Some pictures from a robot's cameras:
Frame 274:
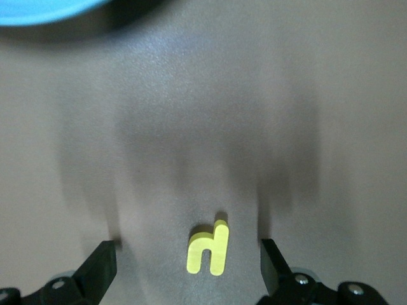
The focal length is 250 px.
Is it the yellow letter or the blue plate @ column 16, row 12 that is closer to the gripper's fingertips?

The yellow letter.

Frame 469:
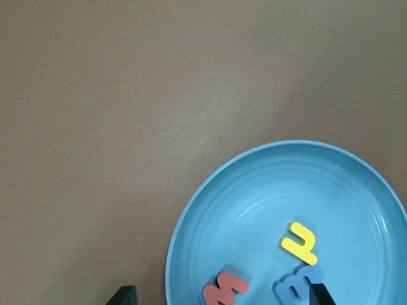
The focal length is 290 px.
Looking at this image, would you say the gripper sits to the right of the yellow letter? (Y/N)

N.

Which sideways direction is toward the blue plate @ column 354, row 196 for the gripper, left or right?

Right.

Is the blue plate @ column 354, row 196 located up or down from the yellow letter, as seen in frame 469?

Up.

